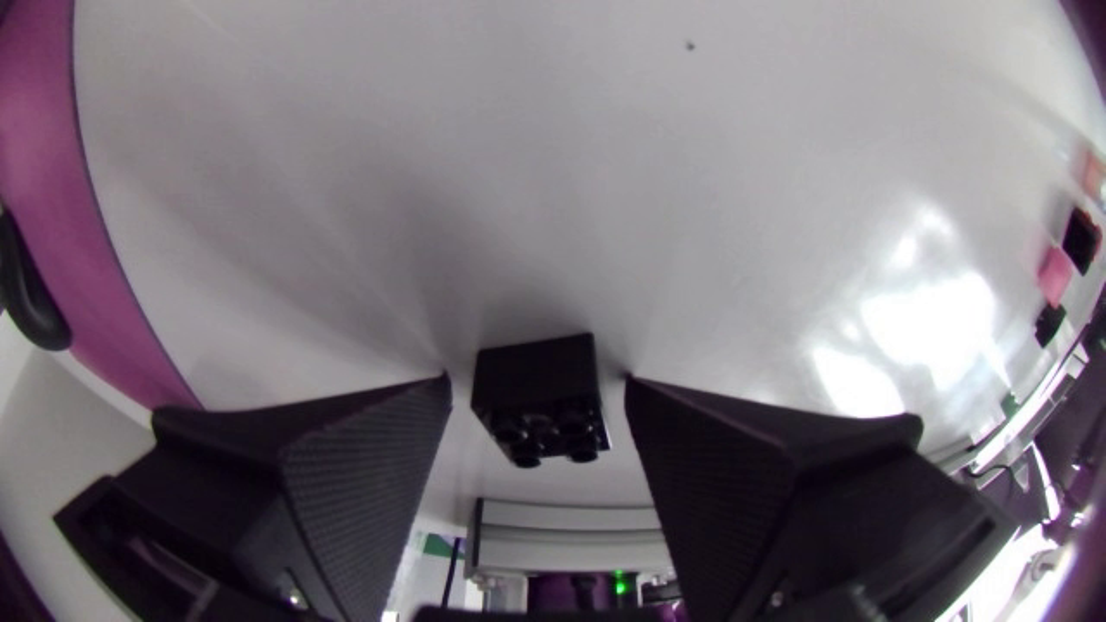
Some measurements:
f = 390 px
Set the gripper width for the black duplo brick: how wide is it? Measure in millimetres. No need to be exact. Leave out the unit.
29
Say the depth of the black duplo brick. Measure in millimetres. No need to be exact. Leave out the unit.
90
